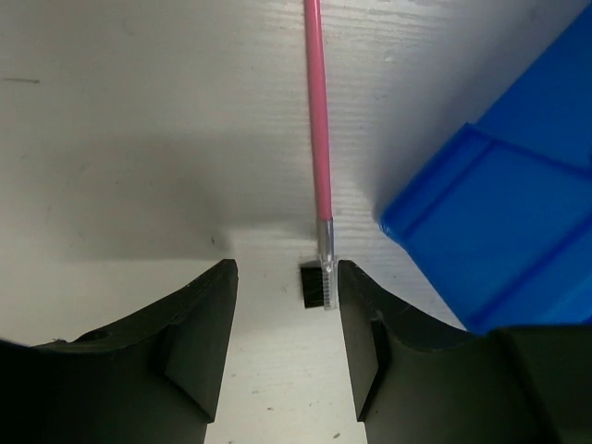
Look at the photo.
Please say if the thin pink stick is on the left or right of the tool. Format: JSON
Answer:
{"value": "right"}
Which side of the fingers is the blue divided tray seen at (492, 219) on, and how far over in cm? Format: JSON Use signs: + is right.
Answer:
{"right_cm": 6.5}
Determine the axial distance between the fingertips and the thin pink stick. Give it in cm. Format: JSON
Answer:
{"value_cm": 3.8}
